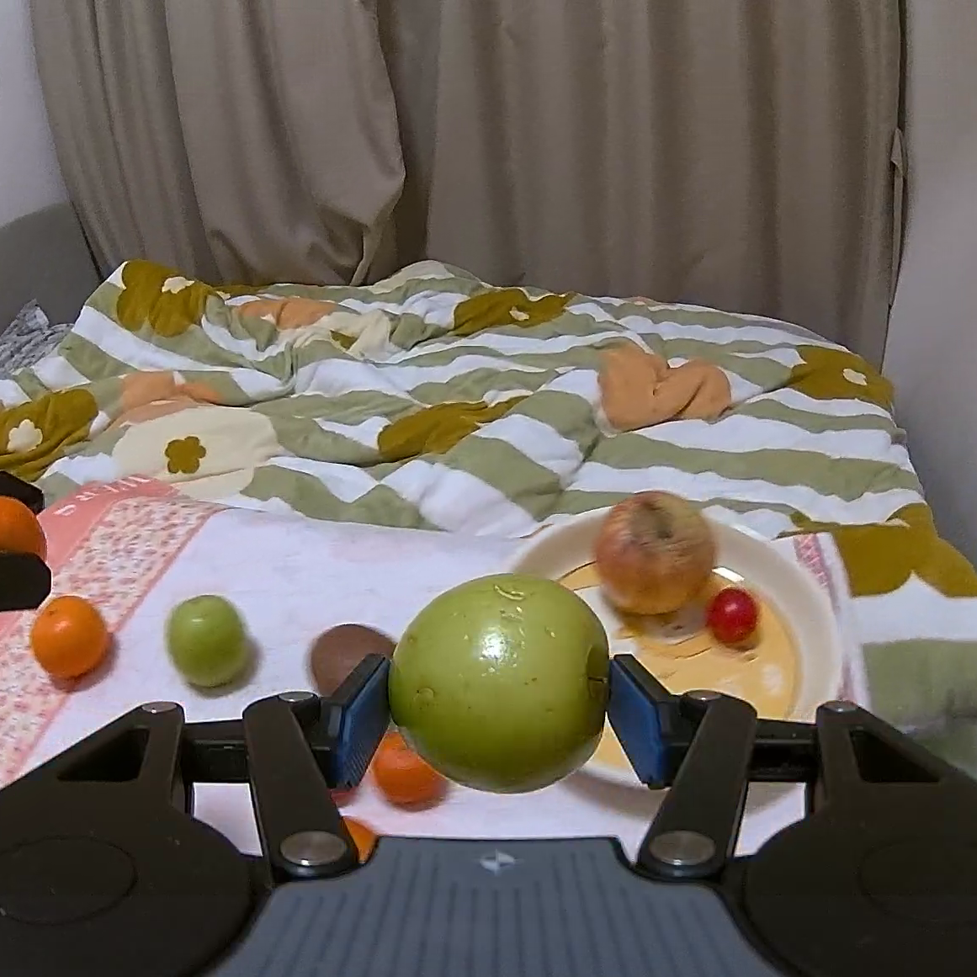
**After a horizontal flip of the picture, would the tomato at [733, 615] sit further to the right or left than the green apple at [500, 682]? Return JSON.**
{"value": "left"}

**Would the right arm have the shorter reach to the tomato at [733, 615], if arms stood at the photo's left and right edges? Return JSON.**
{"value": "yes"}

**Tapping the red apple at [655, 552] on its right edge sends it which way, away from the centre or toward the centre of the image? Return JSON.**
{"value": "toward the centre"}

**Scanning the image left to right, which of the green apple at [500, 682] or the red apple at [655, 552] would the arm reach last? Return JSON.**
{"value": "the red apple"}

